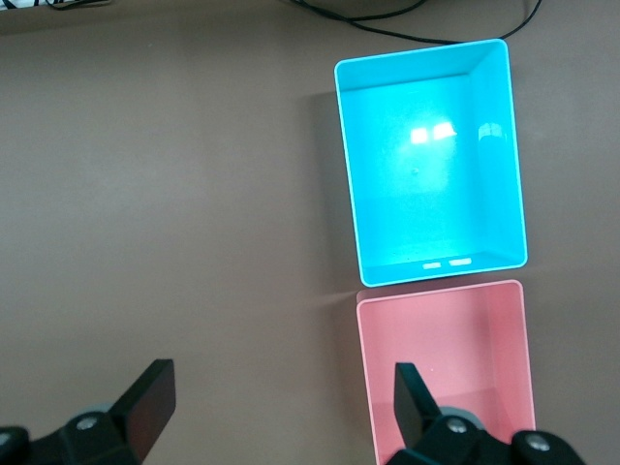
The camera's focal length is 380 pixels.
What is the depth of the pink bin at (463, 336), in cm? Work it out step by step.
Physical span ≈ 25.4 cm
Edge pixels: (366, 383), (528, 361)
Apparent span = sqrt((528 - 366)^2 + (383 - 361)^2) = 163 px
Depth = focal length * physical span / apparent span = 380 * 25.4 / 163 = 59.2 cm
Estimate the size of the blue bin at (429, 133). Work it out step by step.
Physical span ≈ 32.5 cm
Edge pixels: (419, 51), (448, 275)
Apparent span = sqrt((448 - 419)^2 + (275 - 51)^2) = 226 px
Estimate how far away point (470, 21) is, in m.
0.61
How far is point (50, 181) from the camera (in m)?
0.64
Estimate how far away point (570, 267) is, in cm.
63.1
